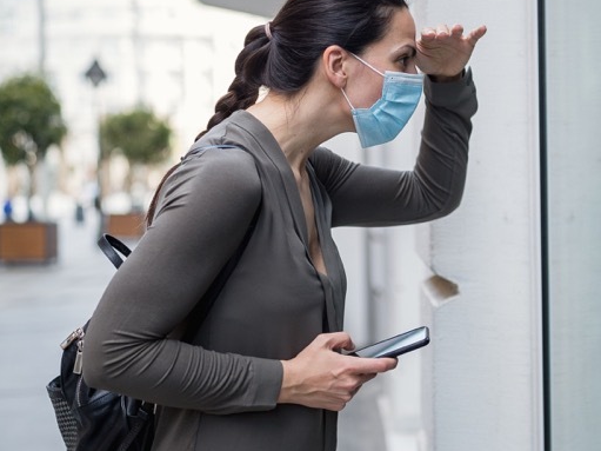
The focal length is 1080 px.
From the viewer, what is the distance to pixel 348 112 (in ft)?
7.06

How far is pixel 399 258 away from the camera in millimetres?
6513

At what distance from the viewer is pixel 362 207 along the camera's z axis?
244cm

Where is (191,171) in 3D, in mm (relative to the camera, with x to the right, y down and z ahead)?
(-178, -90, 1817)

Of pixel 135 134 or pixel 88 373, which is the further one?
pixel 135 134

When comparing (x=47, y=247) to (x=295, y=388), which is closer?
(x=295, y=388)

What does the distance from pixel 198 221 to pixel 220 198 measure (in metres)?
0.05

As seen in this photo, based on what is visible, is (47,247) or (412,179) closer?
(412,179)

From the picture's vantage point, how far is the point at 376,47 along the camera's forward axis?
213 centimetres

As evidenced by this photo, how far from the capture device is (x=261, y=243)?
73.7 inches

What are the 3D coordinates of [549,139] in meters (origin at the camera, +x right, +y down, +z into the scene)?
(0.57, -0.20, 2.44)

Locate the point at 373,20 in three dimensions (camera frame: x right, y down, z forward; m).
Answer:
(0.14, -0.40, 2.12)

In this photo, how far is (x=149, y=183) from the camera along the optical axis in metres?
51.7

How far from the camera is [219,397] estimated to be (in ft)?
5.93

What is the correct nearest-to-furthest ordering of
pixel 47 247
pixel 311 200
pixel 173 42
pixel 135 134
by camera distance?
pixel 311 200 < pixel 47 247 < pixel 135 134 < pixel 173 42

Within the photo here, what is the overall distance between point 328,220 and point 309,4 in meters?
0.43

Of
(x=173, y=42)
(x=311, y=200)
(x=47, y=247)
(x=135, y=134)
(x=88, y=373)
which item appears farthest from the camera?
(x=173, y=42)

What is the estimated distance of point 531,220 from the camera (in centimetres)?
252

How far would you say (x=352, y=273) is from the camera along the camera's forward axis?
9438 millimetres

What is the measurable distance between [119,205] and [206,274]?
47.1 m

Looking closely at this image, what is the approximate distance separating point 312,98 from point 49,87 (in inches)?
1077

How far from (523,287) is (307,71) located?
2.64 ft

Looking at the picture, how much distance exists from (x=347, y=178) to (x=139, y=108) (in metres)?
39.2
